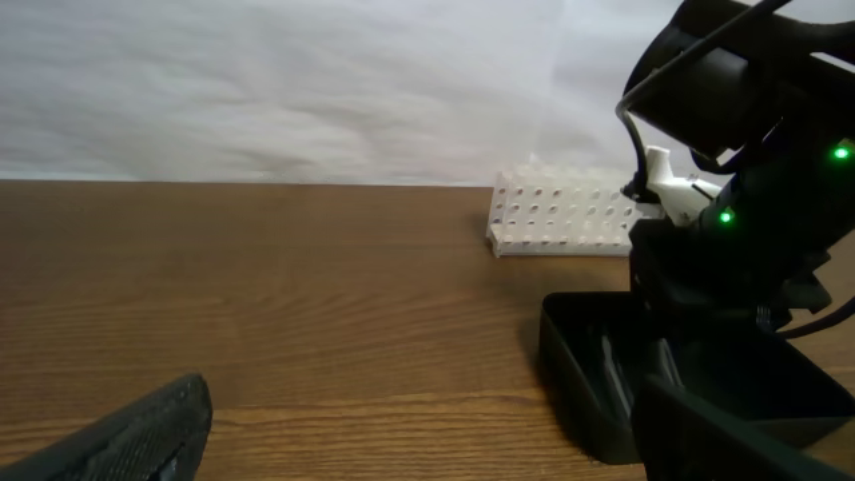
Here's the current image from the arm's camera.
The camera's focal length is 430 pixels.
### Teleop check — nudging the hand 26 centimetres forward, would it still be short of the white perforated rack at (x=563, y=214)? Write 1 for yes and 0 for no.
1

### Figure out whether the white perforated rack lies left or right of the hand.
Right, that's it.

